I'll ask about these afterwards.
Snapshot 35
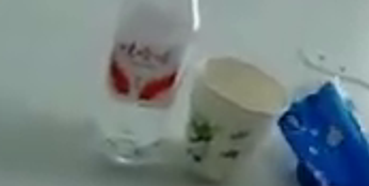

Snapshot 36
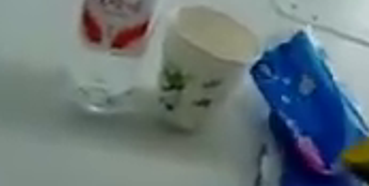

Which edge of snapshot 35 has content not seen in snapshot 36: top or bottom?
top

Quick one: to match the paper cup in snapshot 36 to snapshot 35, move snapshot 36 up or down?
down

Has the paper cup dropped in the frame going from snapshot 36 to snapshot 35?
yes

